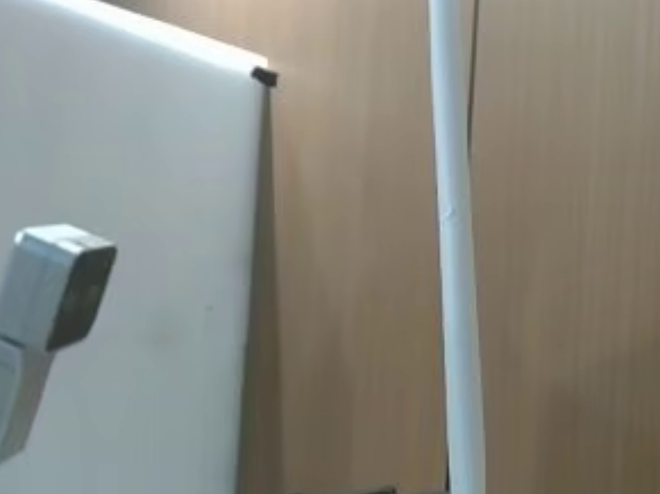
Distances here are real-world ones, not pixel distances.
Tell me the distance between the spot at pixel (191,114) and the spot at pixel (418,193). 0.329 m
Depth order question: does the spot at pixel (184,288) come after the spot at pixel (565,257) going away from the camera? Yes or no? Yes
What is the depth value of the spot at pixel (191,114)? 1.051 m
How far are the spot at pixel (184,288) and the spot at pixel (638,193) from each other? 0.555 m
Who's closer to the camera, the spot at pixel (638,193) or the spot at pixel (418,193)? The spot at pixel (638,193)
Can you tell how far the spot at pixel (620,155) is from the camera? 0.658 m
